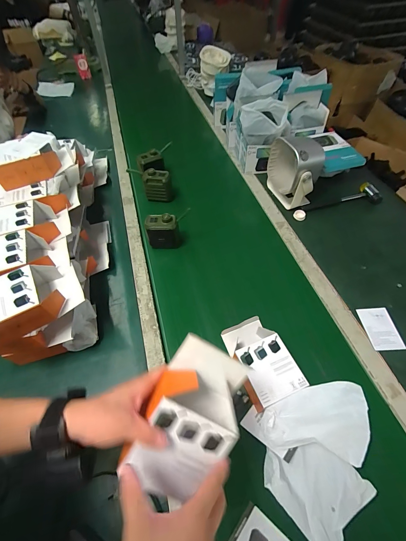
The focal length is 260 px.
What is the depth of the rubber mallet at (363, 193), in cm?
81.4
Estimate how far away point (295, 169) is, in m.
0.748
